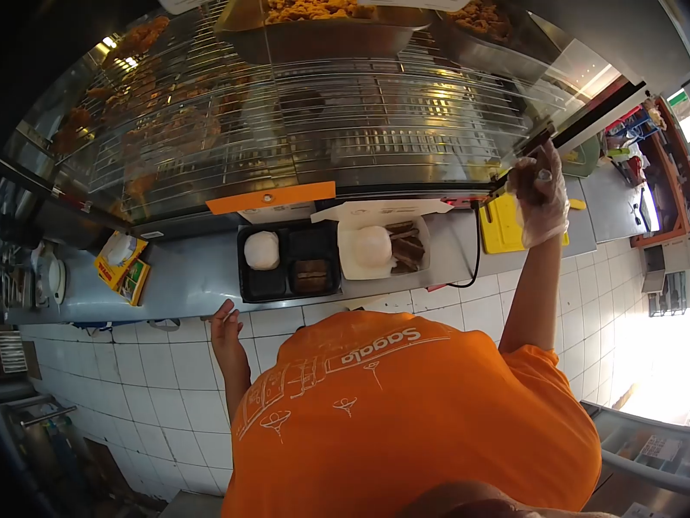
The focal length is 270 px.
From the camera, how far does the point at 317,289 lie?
21.96 inches

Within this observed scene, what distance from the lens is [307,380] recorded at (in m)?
0.222

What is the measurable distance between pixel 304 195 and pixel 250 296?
0.262 metres

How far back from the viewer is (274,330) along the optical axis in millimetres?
1349

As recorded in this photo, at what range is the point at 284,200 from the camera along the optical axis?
40.7cm

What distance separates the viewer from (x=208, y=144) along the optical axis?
40.4 centimetres

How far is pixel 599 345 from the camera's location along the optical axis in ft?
4.446

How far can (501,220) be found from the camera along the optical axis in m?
0.619

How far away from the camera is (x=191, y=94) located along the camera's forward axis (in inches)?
15.47

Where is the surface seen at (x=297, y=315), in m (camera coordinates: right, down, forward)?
(-0.250, 0.297, 1.356)

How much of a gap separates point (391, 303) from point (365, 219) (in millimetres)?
951

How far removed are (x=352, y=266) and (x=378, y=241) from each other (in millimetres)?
74

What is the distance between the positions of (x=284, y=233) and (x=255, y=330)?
0.965m

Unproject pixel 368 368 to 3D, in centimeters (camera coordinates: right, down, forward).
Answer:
(2.0, 9.5, 21.7)

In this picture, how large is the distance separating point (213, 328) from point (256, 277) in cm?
18.7

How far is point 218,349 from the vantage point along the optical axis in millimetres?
380

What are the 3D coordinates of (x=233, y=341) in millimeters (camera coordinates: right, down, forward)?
(-181, 132, 384)
